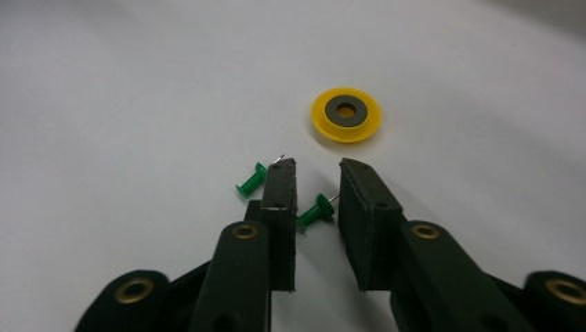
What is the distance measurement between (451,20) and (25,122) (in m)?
0.220

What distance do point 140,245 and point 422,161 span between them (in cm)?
11.0

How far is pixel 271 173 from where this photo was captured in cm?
8.5

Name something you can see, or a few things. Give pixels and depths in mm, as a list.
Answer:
- green pushpin [317, 212]: 109 mm
- bench [138, 83]: 147 mm

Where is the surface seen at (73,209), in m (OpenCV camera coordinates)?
(-0.084, 0.017, 0.114)

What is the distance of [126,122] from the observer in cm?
13.5

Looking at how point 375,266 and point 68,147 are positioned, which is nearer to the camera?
point 375,266

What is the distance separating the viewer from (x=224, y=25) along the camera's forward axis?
0.553 ft

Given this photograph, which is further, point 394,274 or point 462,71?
point 462,71

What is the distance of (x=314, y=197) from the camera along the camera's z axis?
0.370ft

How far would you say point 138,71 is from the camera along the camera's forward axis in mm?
152

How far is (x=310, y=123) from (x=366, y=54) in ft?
0.175

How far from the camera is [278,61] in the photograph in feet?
0.498

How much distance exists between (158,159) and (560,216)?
152mm

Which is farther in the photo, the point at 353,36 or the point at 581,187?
the point at 353,36

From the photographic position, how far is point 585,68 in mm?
141

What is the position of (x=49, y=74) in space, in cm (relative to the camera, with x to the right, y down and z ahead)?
(-12.5, -4.7, 15.4)

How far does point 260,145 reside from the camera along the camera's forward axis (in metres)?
0.125
